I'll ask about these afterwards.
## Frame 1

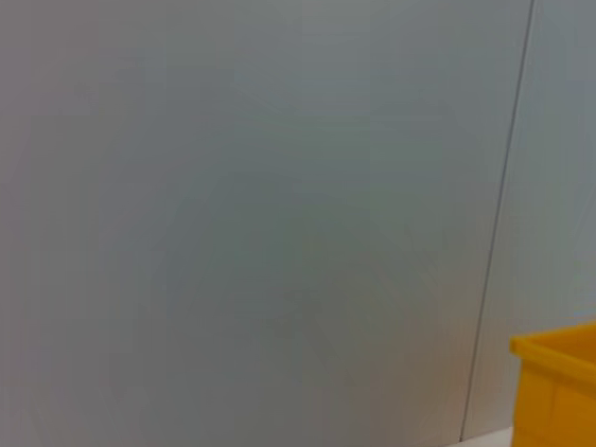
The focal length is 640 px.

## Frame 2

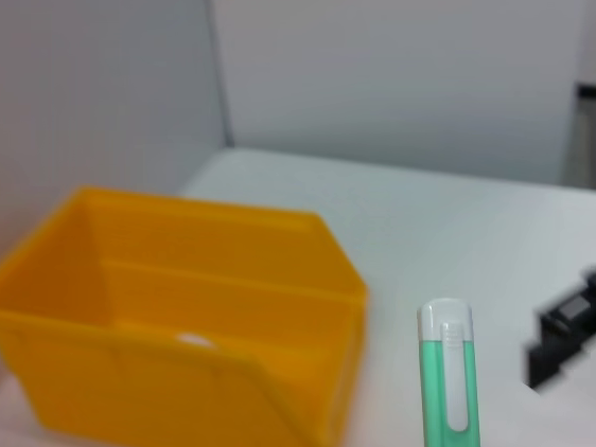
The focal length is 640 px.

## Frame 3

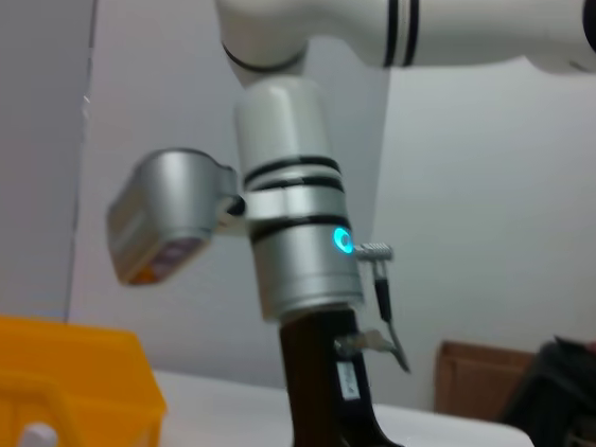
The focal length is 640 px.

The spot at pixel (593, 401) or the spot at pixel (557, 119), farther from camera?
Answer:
Comparing how far the spot at pixel (593, 401) and the spot at pixel (557, 119) are from the camera, the farther is the spot at pixel (557, 119).
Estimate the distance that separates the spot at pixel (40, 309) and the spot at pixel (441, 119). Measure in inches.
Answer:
From the spot at pixel (40, 309) to the spot at pixel (441, 119) it is 80.6 inches.
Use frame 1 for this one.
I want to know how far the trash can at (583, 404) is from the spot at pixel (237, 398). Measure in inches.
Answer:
The distance of the trash can at (583, 404) from the spot at pixel (237, 398) is about 8.8 inches.
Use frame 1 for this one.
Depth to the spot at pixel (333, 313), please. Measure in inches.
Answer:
Looking through the camera, the spot at pixel (333, 313) is about 17.2 inches away.
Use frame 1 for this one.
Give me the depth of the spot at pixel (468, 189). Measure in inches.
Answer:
The distance between the lens and the spot at pixel (468, 189) is 19.4 inches.
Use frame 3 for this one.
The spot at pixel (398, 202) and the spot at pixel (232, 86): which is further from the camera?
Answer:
Between the spot at pixel (398, 202) and the spot at pixel (232, 86), the greater distance from the camera belongs to the spot at pixel (398, 202).
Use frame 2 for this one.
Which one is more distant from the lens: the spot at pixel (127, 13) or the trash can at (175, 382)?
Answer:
From the camera's viewpoint, the farther of the spot at pixel (127, 13) and the trash can at (175, 382) is the spot at pixel (127, 13).
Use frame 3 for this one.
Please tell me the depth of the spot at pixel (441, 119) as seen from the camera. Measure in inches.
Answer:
The distance from the camera to the spot at pixel (441, 119) is 101.4 inches.
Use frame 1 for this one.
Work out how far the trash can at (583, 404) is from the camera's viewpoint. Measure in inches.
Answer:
The trash can at (583, 404) appears at a camera distance of 16.5 inches.
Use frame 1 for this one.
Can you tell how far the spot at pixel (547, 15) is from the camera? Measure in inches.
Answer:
Measured from the camera, the spot at pixel (547, 15) is 20.2 inches away.
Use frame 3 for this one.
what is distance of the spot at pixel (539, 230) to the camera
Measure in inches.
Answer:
The z-distance from the camera to the spot at pixel (539, 230) is 102.9 inches.
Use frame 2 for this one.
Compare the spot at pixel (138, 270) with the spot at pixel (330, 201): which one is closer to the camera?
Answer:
Of the spot at pixel (138, 270) and the spot at pixel (330, 201), the lower depth value goes to the spot at pixel (138, 270).
